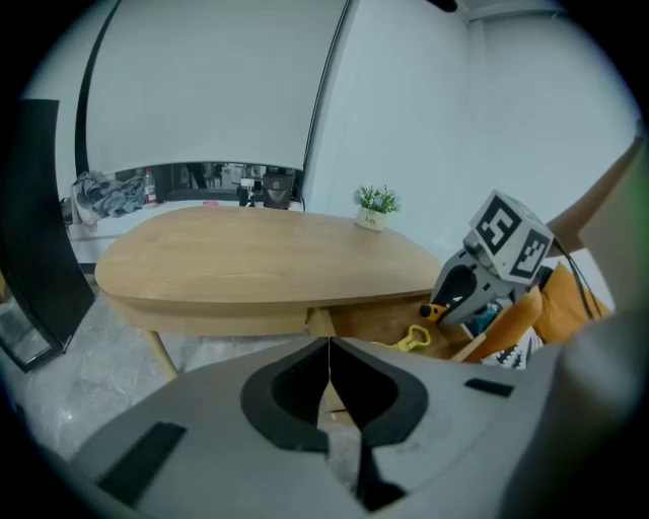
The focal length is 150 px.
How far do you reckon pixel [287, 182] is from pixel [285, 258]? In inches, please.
26.8
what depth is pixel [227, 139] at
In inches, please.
22.5
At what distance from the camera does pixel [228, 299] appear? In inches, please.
6.9
